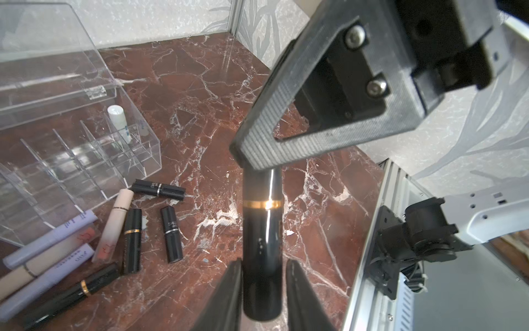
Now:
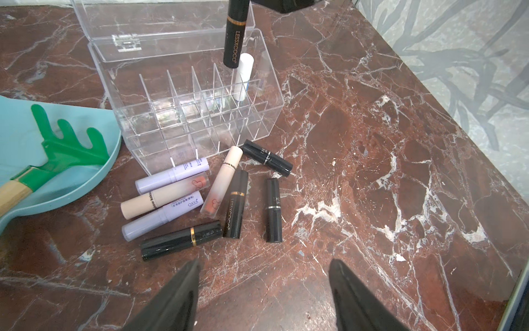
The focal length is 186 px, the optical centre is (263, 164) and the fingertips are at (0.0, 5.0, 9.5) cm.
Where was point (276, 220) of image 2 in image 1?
[174, 242]
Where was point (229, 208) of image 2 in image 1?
[124, 247]
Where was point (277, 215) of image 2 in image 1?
[175, 237]
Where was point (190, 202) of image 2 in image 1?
[78, 257]
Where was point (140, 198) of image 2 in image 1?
[12, 274]
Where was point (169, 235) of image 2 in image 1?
[56, 297]
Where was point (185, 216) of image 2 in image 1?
[76, 271]
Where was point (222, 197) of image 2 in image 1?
[115, 240]
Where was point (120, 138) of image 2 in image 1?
out of view
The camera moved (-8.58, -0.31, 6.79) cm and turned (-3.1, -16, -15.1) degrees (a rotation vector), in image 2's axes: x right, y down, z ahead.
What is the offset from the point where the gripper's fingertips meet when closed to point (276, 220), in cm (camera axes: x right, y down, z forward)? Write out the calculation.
Same point in image 1: (174, 242)
Lens distortion: small
With the camera's turn undone = (174, 242) rotated by (3.1, 16, 15.1) degrees = (219, 207)
Shift in x = 219 − 276 = -57 px
Pixels from centre = 219 − 263 = -44 px
Depth = (focal length × move right − pixels from centre × move ahead) ÷ shift = (186 × (-8.58) − (-44) × 6.79) ÷ (-57) = (-1595.88 − (-298.76)) ÷ (-57) = -1297.12 ÷ (-57) = 22.8 cm
Right of the camera ≈ 1.6 cm
Down from the camera ≈ 6.5 cm
From the fingertips = (right, down, depth) − fingertips = (1.6, 6.5, 22.8) − (0.0, 5.0, 9.5) = (1.6, 1.5, 13.3) cm
Between the fingers? no
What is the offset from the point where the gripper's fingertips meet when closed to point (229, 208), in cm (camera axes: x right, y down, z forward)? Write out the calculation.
Same point in image 1: (124, 247)
Lens distortion: small
With the camera's turn undone = (124, 247) rotated by (3.1, 16, 15.1) degrees = (182, 198)
Shift in x = 182 − 229 = -47 px
Pixels from centre = 182 − 263 = -81 px
Depth = (focal length × move right − pixels from centre × move ahead) ÷ shift = (186 × (-8.58) − (-81) × 6.79) ÷ (-47) = (-1595.88 − (-549.99)) ÷ (-47) = -1045.89 ÷ (-47) = 22.3 cm
Right of the camera ≈ -4.0 cm
Down from the camera ≈ 4.9 cm
From the fingertips = (right, down, depth) − fingertips = (-4.0, 4.9, 22.3) − (0.0, 5.0, 9.5) = (-4.0, -0.1, 12.8) cm
Between the fingers? no
